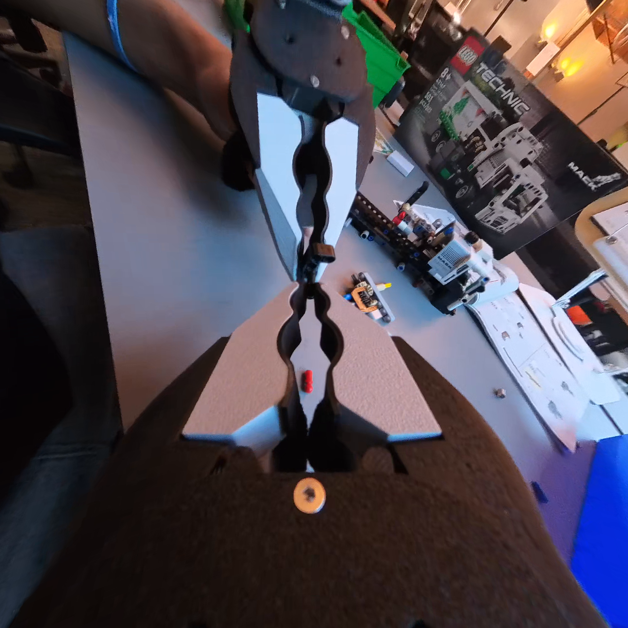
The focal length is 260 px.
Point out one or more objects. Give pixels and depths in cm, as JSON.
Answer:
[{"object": "open booklet", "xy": [526, 346], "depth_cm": 37.2}, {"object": "small grey sub-assembly", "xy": [368, 299], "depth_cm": 23.4}, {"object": "part-built truck", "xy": [442, 258], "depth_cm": 27.2}, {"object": "set box", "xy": [509, 146], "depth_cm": 45.4}, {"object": "dark block", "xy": [323, 253], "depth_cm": 14.7}, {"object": "red pin", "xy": [307, 380], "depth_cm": 17.0}]

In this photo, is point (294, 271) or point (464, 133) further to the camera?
point (464, 133)

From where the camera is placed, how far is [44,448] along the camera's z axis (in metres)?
0.198

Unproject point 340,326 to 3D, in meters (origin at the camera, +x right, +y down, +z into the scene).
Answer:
(0.010, 0.005, 0.100)

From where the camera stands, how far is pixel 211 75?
200 millimetres

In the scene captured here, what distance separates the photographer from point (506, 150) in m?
0.458

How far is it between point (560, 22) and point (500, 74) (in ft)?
24.611

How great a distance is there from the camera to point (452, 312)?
0.313m

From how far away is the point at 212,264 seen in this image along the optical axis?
0.183 m

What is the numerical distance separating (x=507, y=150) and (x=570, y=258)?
0.998 meters

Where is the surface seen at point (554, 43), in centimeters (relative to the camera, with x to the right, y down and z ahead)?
(446.4, -502.3, 489.6)

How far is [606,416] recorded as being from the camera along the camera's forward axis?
0.402 metres

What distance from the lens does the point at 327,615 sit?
0.037 metres

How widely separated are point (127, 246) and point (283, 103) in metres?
0.124

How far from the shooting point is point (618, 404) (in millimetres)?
457

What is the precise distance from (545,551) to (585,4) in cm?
813.6

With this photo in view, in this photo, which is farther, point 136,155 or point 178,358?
point 136,155

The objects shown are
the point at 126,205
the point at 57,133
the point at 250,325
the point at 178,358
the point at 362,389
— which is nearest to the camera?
the point at 362,389
